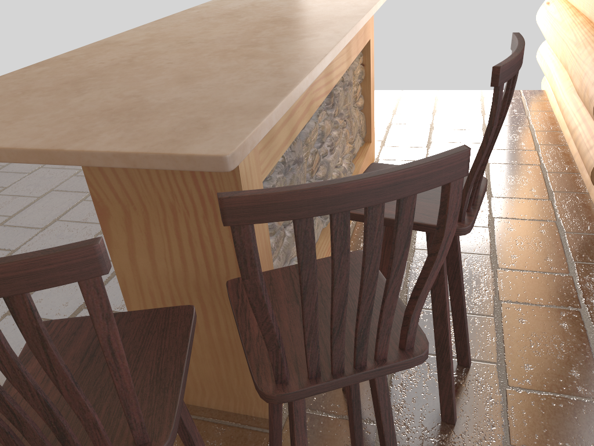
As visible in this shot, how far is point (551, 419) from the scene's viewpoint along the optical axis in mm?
1895

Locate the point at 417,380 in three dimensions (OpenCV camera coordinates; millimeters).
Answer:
(495, 643, 2107)

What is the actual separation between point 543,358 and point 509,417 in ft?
1.22

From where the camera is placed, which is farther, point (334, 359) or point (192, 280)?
point (192, 280)

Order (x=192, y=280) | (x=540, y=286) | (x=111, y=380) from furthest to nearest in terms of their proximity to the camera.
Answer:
1. (x=540, y=286)
2. (x=192, y=280)
3. (x=111, y=380)

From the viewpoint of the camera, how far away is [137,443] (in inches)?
36.8

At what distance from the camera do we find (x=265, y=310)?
88 cm

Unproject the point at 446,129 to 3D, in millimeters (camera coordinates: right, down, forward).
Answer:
(1303, -812, 4487)

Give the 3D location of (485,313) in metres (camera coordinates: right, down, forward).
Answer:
(0.89, 0.42, 2.42)

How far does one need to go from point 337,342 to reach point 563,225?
99.3 inches

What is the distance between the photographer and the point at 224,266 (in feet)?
5.46

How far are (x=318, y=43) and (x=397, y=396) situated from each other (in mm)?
1406

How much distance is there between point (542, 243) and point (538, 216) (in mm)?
307

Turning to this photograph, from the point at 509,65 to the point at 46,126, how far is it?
1168 mm

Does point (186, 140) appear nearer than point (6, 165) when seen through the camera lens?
Yes

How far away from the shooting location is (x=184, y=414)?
52.8 inches

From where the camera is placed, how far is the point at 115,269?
181 centimetres

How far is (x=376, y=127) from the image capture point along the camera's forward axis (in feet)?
15.4

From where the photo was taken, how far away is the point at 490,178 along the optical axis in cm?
361

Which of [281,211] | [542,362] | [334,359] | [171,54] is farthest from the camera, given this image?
[542,362]

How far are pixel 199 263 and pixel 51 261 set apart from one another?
3.43 ft

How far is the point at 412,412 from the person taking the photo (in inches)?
77.7

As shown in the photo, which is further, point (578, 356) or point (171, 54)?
point (578, 356)
